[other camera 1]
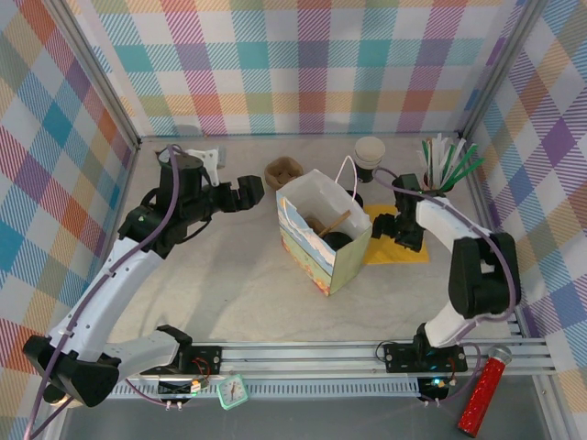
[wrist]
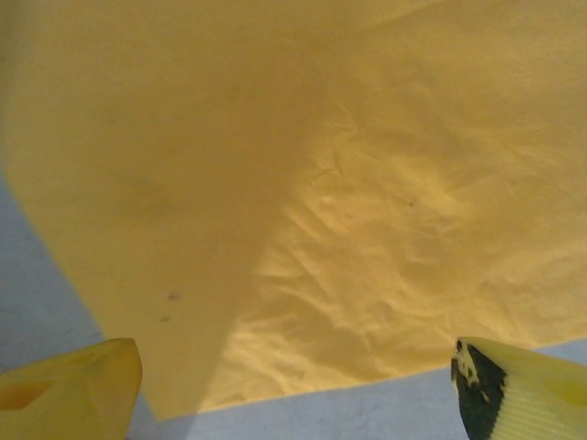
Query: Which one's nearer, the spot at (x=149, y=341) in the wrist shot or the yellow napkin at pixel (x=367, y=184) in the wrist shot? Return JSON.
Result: {"answer": "yellow napkin at pixel (x=367, y=184) in the wrist shot"}
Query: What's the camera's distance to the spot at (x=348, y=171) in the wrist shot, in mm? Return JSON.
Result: {"answer_mm": 114}
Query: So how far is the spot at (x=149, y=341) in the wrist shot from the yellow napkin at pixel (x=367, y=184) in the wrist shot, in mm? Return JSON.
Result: {"answer_mm": 108}
